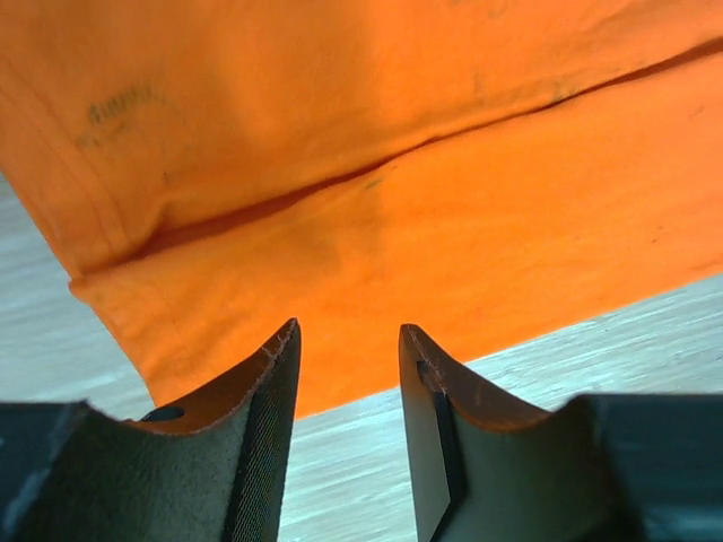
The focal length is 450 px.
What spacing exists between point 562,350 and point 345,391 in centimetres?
11.7

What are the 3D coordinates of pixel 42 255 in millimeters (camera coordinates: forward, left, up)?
(160, 117, 6)

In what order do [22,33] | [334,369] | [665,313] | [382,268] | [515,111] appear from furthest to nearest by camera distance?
[665,313], [334,369], [382,268], [515,111], [22,33]

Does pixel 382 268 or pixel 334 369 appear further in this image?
pixel 334 369

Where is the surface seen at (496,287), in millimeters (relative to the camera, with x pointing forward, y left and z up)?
(203, -61, -6)

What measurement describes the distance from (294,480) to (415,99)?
0.205 meters

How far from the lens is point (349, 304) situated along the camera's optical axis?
0.632 ft

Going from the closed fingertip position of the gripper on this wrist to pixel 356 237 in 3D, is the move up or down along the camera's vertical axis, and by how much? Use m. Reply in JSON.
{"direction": "up", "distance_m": 0.033}

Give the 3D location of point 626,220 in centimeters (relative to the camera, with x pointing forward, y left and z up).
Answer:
(19.8, -11.9, 2.4)

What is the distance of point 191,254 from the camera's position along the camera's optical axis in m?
0.167

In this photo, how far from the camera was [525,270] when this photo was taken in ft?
0.660

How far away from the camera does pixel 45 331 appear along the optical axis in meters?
0.174

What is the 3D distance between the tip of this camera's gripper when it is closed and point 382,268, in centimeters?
4.4

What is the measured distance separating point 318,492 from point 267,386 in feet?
0.635

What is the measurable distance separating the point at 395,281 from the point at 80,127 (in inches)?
5.01

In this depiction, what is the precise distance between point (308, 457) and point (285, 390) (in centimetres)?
14.7

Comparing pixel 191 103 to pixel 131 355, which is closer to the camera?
pixel 191 103

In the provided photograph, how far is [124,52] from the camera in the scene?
13.4 cm

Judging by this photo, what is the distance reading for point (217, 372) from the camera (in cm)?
19.4

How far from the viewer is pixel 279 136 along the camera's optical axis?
0.506 feet

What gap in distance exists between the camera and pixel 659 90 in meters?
0.171

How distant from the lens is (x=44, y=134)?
141mm

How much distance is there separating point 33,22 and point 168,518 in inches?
5.75

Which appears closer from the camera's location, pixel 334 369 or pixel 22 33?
pixel 22 33

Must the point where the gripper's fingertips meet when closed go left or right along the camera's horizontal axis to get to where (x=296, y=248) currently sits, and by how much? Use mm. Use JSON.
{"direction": "left", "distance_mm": 23}

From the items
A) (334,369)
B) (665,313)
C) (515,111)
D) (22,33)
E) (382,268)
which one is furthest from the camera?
(665,313)

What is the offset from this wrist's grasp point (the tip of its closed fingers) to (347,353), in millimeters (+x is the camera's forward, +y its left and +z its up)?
(57, 4, -19)
